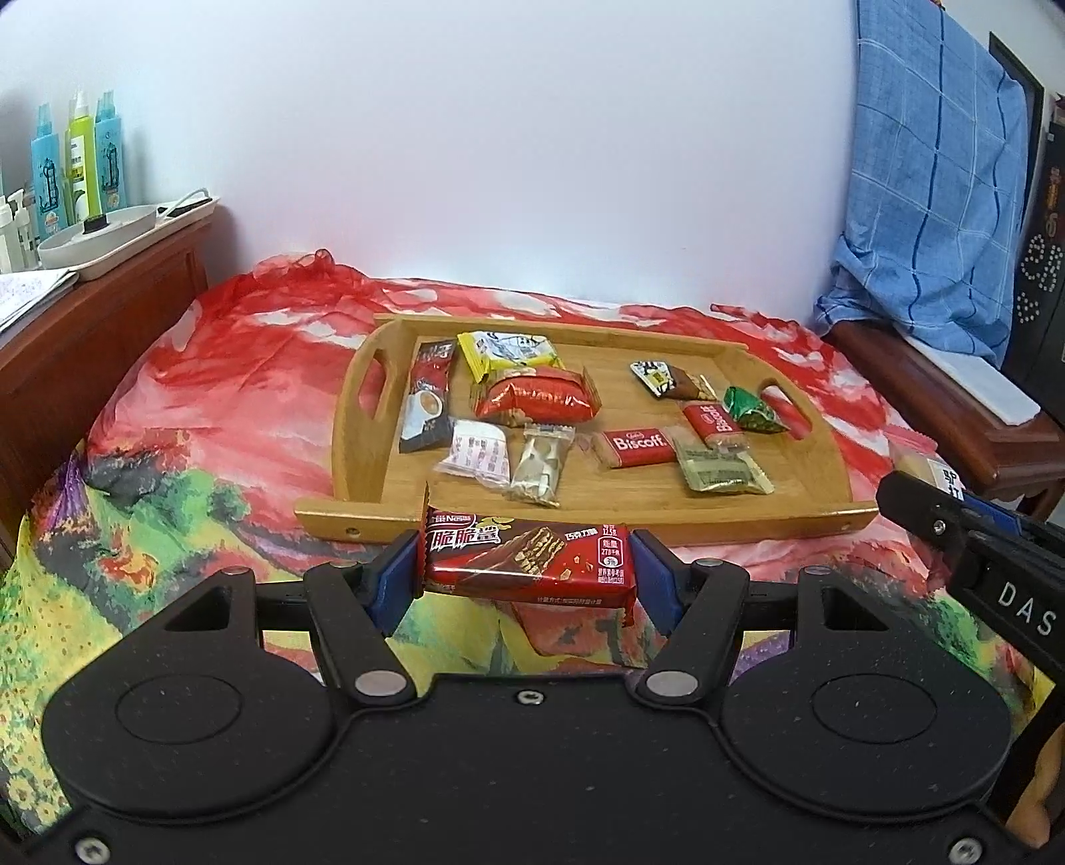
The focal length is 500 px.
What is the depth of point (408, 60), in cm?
50.6
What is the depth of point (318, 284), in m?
0.607
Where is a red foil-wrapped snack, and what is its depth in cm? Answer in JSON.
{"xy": [474, 557], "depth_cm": 13.0}
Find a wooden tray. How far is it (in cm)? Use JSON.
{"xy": [379, 484], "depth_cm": 28.6}
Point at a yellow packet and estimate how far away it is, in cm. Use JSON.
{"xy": [486, 349], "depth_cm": 40.0}
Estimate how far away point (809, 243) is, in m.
0.674
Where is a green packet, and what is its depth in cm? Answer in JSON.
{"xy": [749, 410], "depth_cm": 36.7}
